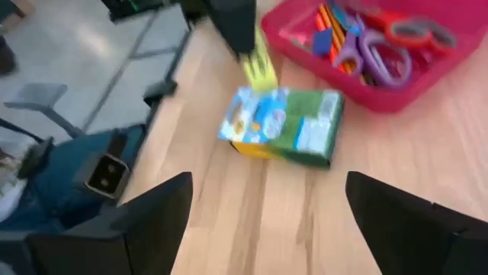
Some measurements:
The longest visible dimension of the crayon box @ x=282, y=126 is 0.118 meters.
